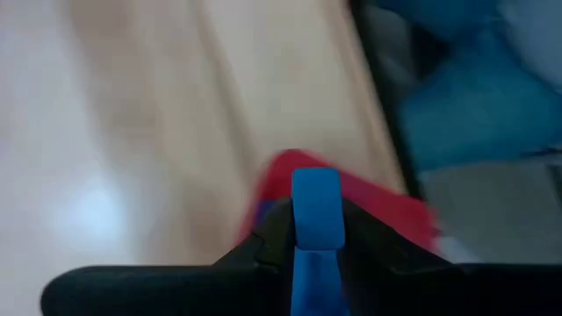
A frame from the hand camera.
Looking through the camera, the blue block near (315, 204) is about 3.5 in away.
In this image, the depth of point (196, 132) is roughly 8.8 in.
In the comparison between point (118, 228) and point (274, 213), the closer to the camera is point (274, 213).
